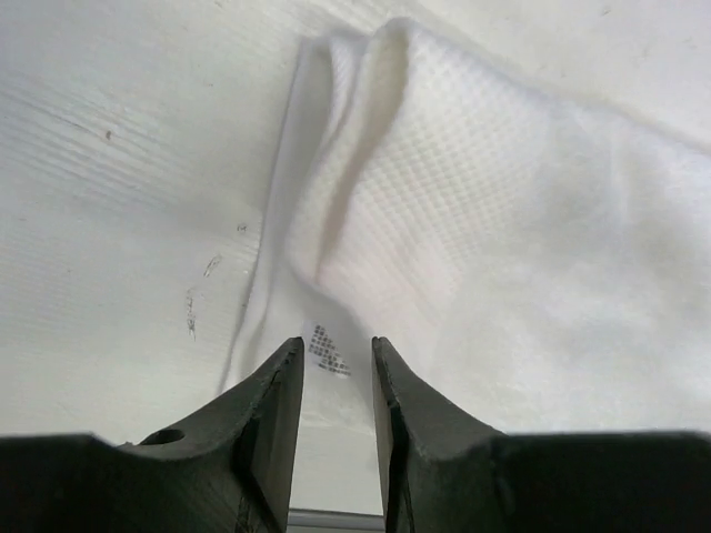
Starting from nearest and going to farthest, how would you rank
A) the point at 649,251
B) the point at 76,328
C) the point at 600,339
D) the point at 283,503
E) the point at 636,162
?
the point at 283,503, the point at 76,328, the point at 636,162, the point at 649,251, the point at 600,339

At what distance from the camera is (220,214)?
0.184 metres

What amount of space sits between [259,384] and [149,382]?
5.54 inches

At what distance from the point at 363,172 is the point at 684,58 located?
0.577 ft

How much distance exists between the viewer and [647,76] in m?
0.212

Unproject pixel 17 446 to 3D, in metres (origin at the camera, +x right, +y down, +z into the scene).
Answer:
(-0.027, 0.014, 0.033)

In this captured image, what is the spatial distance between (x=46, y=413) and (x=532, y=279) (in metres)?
0.260

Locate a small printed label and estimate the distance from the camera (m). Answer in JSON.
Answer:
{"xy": [324, 350], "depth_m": 0.227}

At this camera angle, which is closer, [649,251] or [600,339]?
[649,251]

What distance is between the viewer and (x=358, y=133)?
178 millimetres

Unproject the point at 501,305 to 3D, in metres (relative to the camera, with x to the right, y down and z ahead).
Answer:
(0.081, 0.021, 0.252)

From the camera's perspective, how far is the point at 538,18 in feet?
0.604

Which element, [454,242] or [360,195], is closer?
[360,195]

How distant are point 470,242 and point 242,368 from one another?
0.436ft

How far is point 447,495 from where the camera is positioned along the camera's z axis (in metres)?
0.048

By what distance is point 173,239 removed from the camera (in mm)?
184

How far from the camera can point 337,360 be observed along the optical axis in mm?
231

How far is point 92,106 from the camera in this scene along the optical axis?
0.154 m
